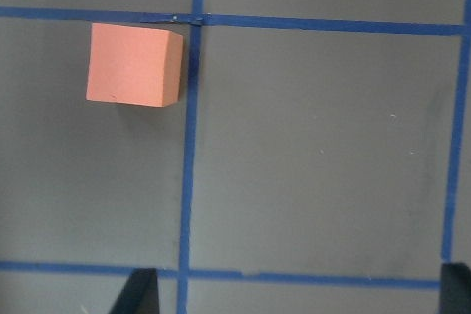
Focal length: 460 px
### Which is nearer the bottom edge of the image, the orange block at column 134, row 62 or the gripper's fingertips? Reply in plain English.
The gripper's fingertips are nearer the bottom of the image than the orange block at column 134, row 62.

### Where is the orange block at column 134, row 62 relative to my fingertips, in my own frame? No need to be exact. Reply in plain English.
Travel 11 cm to the left, 7 cm up and 21 cm forward.

